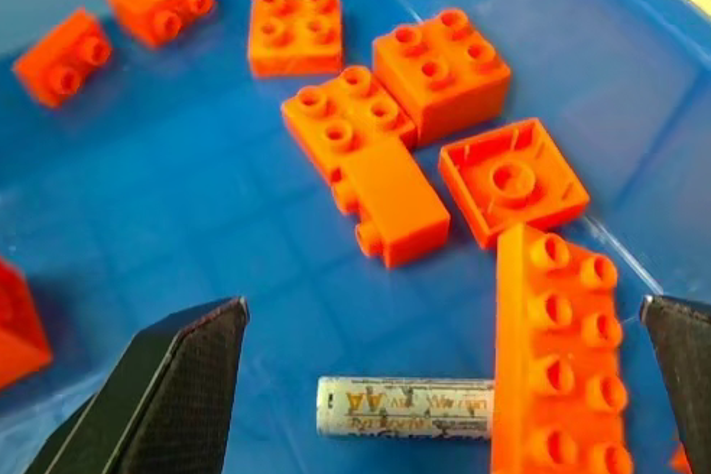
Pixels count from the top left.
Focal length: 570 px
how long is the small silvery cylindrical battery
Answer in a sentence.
The length of the small silvery cylindrical battery is about 4.2cm.
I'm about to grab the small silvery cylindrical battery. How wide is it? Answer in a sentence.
Edge to edge, the small silvery cylindrical battery spans 1.4cm.
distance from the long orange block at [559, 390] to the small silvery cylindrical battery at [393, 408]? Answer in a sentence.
A straight line from the long orange block at [559, 390] to the small silvery cylindrical battery at [393, 408] would be 3.8cm long.
